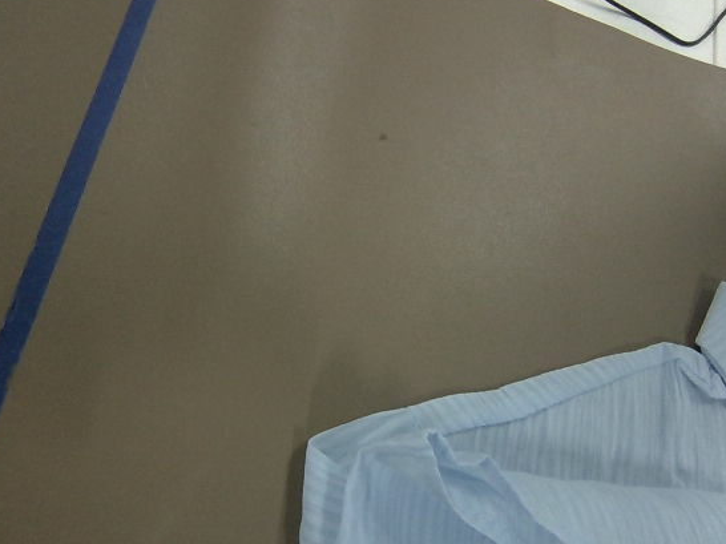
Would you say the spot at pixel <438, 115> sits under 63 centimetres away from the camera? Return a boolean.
true
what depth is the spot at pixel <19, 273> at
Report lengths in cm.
around 23.2 centimetres
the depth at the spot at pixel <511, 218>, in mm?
around 303 millimetres
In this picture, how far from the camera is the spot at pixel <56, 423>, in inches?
around 8.7 inches
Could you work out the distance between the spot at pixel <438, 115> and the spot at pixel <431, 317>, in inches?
around 4.1 inches
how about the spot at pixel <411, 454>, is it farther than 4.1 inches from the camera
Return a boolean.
true
